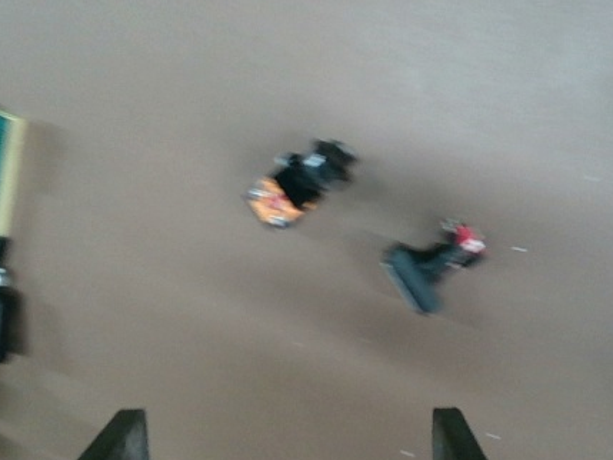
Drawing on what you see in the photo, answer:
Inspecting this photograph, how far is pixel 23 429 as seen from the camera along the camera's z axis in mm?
531

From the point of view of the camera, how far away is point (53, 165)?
46.7 cm

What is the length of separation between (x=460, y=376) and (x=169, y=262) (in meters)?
0.25

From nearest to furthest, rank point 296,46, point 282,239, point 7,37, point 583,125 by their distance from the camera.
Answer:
point 583,125 < point 296,46 < point 282,239 < point 7,37

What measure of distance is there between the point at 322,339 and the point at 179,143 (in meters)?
0.19

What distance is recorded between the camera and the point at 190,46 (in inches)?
16.43

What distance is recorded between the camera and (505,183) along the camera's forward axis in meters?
0.38

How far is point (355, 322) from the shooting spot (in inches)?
16.65

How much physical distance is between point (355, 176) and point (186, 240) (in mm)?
147

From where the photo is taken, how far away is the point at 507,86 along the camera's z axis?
36.5 centimetres

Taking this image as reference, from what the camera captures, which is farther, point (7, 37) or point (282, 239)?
point (7, 37)

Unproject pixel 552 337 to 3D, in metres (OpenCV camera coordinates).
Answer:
(0.175, 0.077, 0.386)

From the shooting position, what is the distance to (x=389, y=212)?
40.0 centimetres

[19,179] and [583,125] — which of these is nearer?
[583,125]

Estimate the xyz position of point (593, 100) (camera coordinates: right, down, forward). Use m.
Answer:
(0.187, -0.084, 0.353)

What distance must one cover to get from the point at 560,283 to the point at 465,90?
14.9 centimetres

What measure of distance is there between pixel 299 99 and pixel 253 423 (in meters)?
0.27

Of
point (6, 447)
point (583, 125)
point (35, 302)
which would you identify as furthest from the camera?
point (6, 447)

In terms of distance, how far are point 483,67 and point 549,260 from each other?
14.0cm

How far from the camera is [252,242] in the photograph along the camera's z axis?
0.43m

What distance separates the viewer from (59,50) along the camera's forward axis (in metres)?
0.45

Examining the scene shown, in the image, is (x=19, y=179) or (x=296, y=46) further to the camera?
(x=19, y=179)

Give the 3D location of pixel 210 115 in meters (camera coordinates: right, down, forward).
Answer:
(-0.072, -0.088, 0.423)
